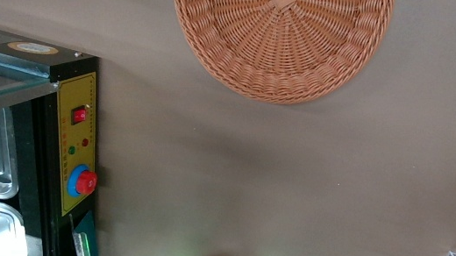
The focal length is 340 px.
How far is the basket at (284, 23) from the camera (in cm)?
46.6
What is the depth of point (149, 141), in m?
0.614
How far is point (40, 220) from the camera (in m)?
0.546
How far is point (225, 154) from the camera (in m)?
0.613
